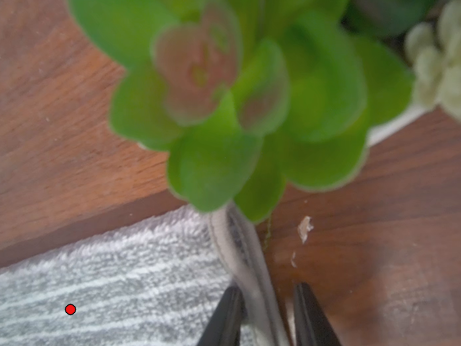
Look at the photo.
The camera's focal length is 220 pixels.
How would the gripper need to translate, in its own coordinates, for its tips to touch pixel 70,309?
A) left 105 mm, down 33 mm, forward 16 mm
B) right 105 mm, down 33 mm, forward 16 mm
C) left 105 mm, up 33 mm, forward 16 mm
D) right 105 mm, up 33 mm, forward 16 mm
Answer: A) left 105 mm, down 33 mm, forward 16 mm
